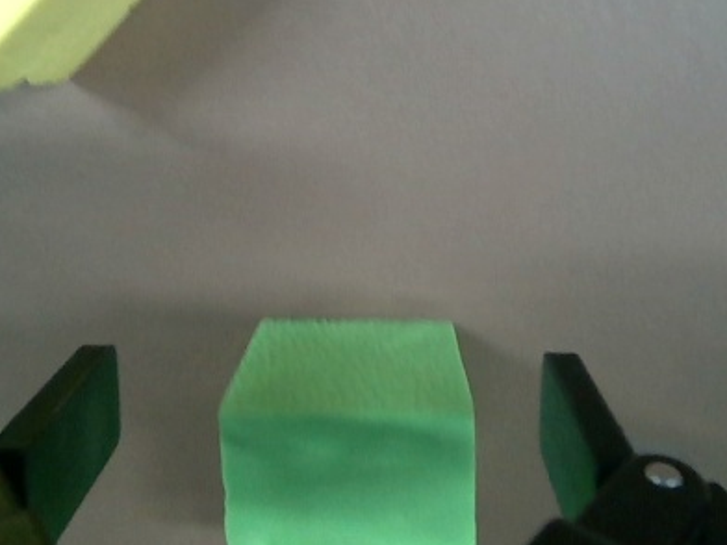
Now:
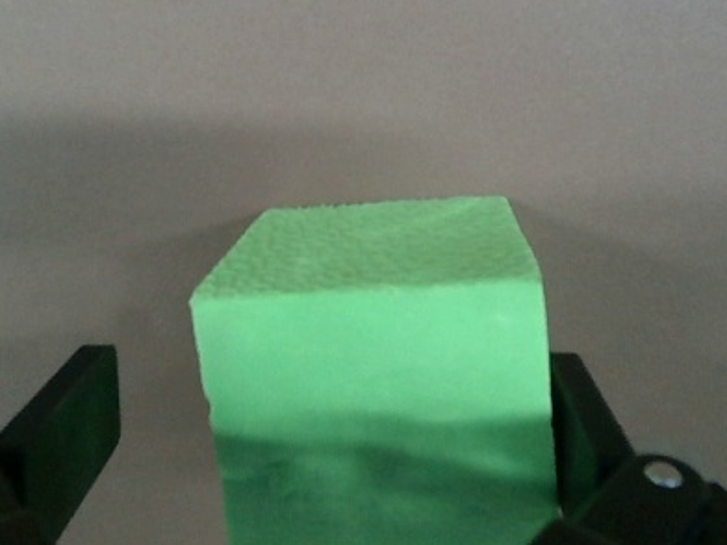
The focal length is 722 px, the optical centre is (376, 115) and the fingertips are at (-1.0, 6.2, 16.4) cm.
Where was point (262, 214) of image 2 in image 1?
[260, 322]
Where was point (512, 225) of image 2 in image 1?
[456, 356]
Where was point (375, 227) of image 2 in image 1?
[352, 349]
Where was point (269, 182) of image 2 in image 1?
[265, 293]
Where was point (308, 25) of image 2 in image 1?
[308, 174]
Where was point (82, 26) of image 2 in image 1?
[126, 161]
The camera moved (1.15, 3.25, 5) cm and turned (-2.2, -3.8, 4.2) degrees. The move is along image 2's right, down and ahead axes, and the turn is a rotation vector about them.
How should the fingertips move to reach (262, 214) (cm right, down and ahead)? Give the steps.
In image 1: (260, 322)
Lens distortion: small
Without the rotation = (260, 322) rotated by (2.2, 3.8, -4.2) degrees = (324, 297)
Disparity in y = 297 - 214 = 83 px
Pixels from centre = 297 - 115 = 182 px
Depth = (focal length * move down - pixels from centre * move ahead) / disparity = (722 * 3.25 - 182 * 5) / 83 = (2346.5 - 910) / 83 = 1436.5 / 83 = 17.3 cm
Right of the camera = (x - centre x) * depth / focal length = (262 - 376) * 17.3 / 722 = -2.7 cm
Down from the camera = (y - centre y) * depth / focal length = (214 - 115) * 17.3 / 722 = 2.4 cm
From the fingertips = (right, down, depth) - fingertips = (-2.7, 2.4, 17.3) - (-1.0, 6.2, 16.4) = (-1.7, -3.8, 0.9) cm
Between the fingers? no
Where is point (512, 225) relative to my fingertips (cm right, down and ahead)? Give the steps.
In image 1: (456, 356)
Lens distortion: small
Without the rotation = (456, 356) rotated by (2.2, 3.8, -4.2) degrees = (520, 320)
Disparity in y = 320 - 225 = 95 px
Pixels from centre = 320 - 115 = 205 px
Depth = (focal length * move down - pixels from centre * move ahead) / disparity = (722 * 3.25 - 205 * 5) / 95 = (2346.5 - 1025) / 95 = 1321.5 / 95 = 13.9 cm
Right of the camera = (x - centre x) * depth / focal length = (512 - 376) * 13.9 / 722 = 2.6 cm
Down from the camera = (y - centre y) * depth / focal length = (225 - 115) * 13.9 / 722 = 2.1 cm
From the fingertips = (right, down, depth) - fingertips = (2.6, 2.1, 13.9) - (-1.0, 6.2, 16.4) = (3.6, -4.1, -2.5) cm
Between the fingers? no
